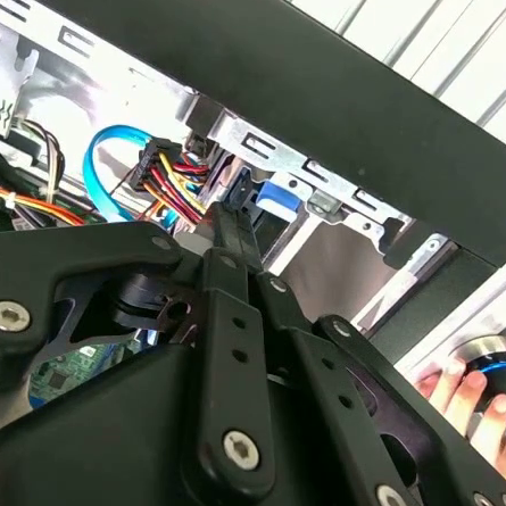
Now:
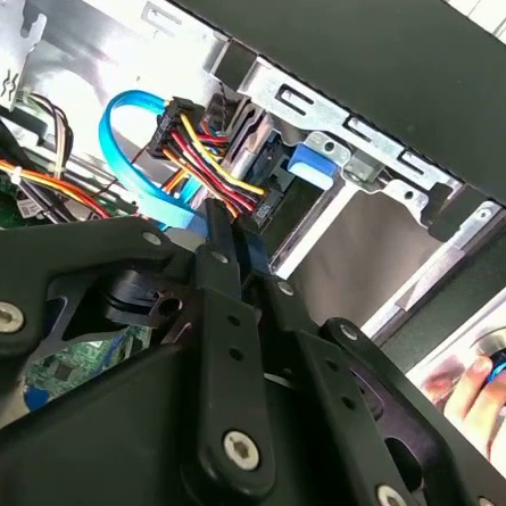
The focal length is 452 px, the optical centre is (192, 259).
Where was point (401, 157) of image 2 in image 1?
[356, 195]
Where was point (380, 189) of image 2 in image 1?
[341, 220]
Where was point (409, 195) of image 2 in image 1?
[367, 226]
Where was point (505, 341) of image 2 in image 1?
[481, 350]
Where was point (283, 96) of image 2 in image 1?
[248, 142]
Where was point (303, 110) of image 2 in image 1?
[266, 155]
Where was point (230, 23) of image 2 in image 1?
[197, 81]
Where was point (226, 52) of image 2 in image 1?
[196, 105]
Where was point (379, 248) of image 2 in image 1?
[351, 267]
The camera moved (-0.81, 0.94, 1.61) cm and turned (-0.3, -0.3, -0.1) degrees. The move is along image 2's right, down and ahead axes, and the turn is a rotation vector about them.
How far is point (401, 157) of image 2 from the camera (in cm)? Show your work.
Same point in image 1: (356, 195)
Lens distortion: small
With the camera's turn undone = (356, 195) rotated by (0.3, 0.3, 0.1) degrees = (359, 193)
Shift in x = 359 - 401 = -42 px
Pixels from centre = 359 - 192 = 167 px
Depth = (focal length · move right - pixels from centre · move ahead) / shift = (452 · (-0.81) - 167 · 1.61) / (-42) = (-366.12 - 268.87) / (-42) = -634.99 / (-42) = 15.1 cm
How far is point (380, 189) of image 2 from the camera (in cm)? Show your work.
Same point in image 1: (341, 220)
Lens distortion: small
With the camera's turn undone = (341, 220) rotated by (0.3, 0.3, 0.1) degrees = (344, 218)
Shift in x = 344 - 380 = -36 px
Pixels from centre = 344 - 192 = 152 px
Depth = (focal length · move right - pixels from centre · move ahead) / shift = (452 · (-0.81) - 152 · 1.61) / (-36) = (-366.12 - 244.72) / (-36) = -610.84 / (-36) = 17.0 cm
